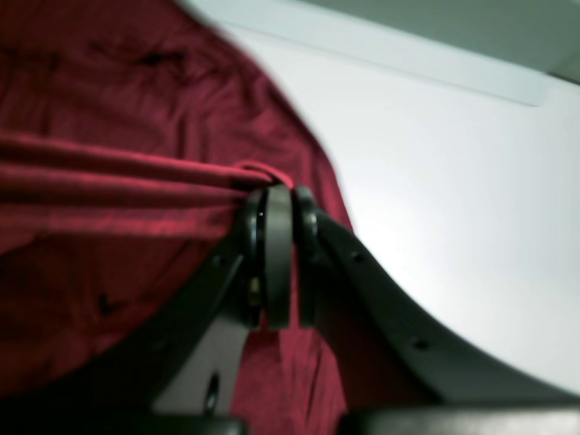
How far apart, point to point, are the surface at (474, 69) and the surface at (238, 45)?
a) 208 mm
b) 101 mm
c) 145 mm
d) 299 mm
d)
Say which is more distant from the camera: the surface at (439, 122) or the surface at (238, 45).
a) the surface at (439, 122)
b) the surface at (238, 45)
a)
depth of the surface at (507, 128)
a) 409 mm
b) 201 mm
a)
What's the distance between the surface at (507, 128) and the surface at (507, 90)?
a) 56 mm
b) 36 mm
a)
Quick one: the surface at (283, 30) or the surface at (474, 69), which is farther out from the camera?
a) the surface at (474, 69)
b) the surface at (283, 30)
a)
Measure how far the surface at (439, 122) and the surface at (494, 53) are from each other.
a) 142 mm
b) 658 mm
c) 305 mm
a)
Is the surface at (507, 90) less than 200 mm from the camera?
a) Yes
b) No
b)
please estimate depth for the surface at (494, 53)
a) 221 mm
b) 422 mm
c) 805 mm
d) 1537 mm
b)
